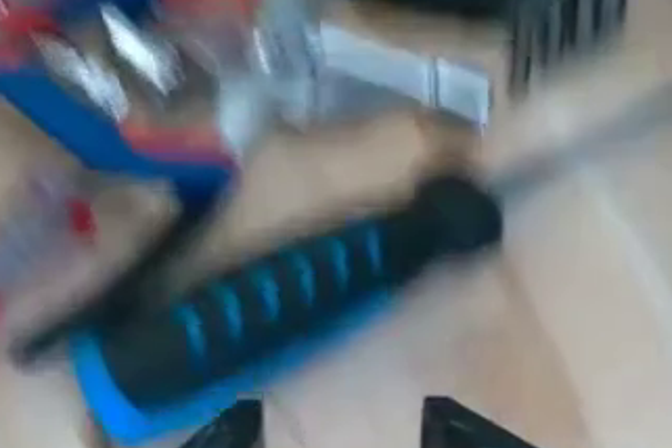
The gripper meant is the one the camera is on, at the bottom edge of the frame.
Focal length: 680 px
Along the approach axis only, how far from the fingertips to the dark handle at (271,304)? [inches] Approximately 2.4 in.
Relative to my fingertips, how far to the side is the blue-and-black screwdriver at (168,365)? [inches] Just about 1.5 in left.
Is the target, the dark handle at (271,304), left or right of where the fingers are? Left, as far as I can tell.
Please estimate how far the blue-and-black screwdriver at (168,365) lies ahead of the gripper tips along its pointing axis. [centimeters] 5.1 cm in the pointing direction.
